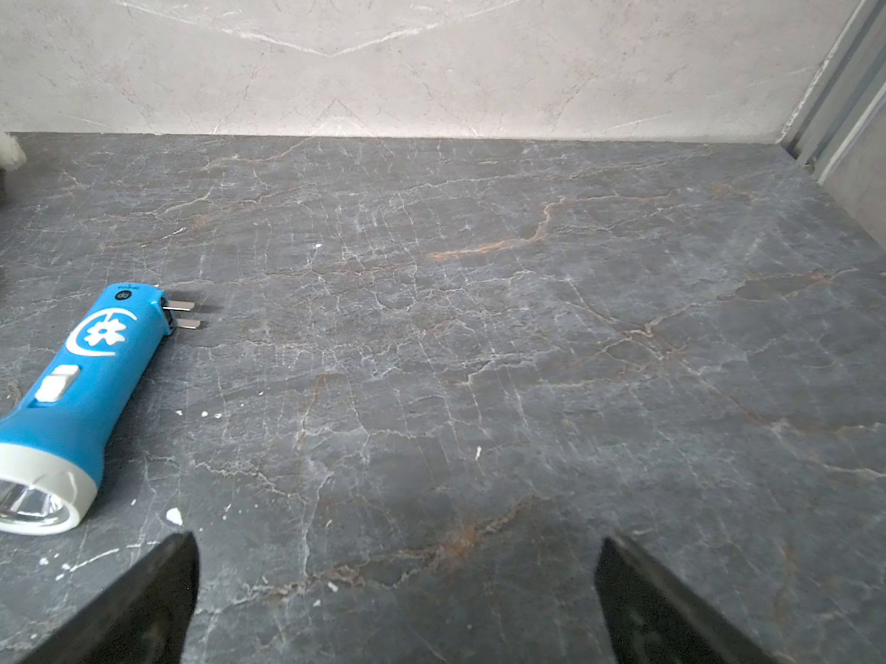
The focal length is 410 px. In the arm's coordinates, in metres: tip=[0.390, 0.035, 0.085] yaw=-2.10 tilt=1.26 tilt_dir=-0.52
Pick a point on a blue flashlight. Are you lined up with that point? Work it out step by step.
Blue flashlight: pixel (20, 480)
Spot straight below the gripper: (411, 627)
Error right in the picture ≈ -0.138 m
Error up in the picture ≈ 0.032 m
Picture right, in the arm's axes = (cos(yaw), sin(yaw)) = (cos(-2.10), sin(-2.10)) = (-0.505, -0.863)
Picture up, in the arm's axes = (-sin(yaw), cos(yaw)) = (0.863, -0.505)
Move = error right × picture right + error up × picture up = -0.138 × (-0.505, -0.863) + 0.032 × (0.863, -0.505) = (0.097, 0.103) m
New position = tip + move = (0.390, 0.035) + (0.097, 0.103) = (0.487, 0.138) m
Distance to move = √(0.097² + 0.103²) = 0.141 m
Lined up (within 0.02 m)? 0.141 ≥ 0.02, so no
